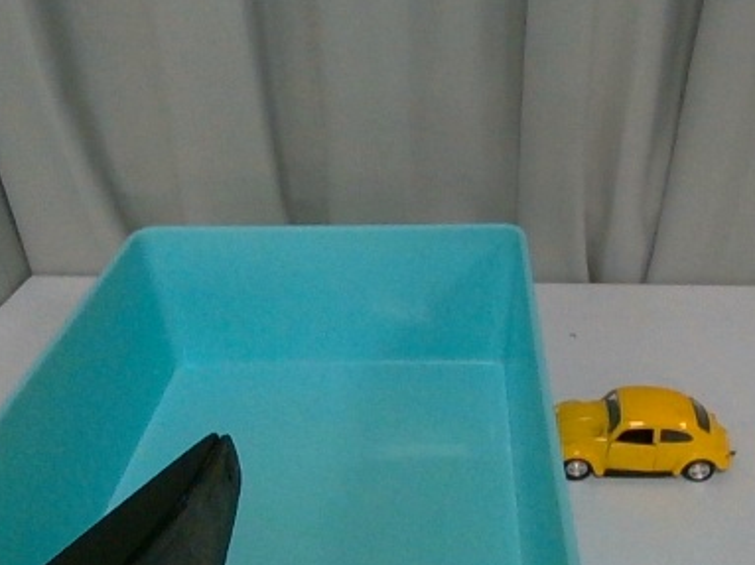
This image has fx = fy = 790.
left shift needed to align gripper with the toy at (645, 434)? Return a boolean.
false
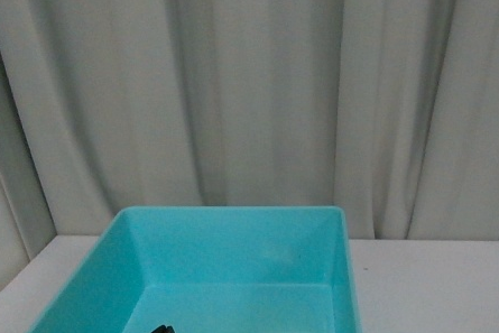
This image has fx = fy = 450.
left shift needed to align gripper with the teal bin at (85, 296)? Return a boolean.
true
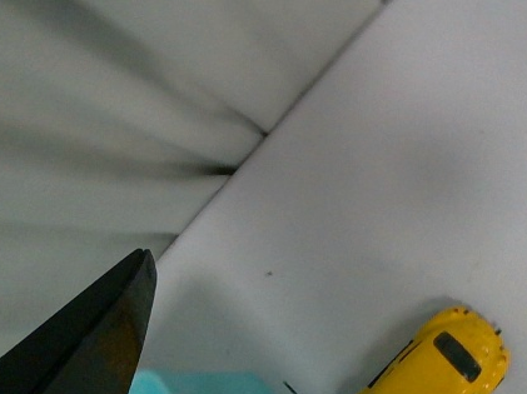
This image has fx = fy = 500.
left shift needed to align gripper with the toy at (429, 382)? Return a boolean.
false
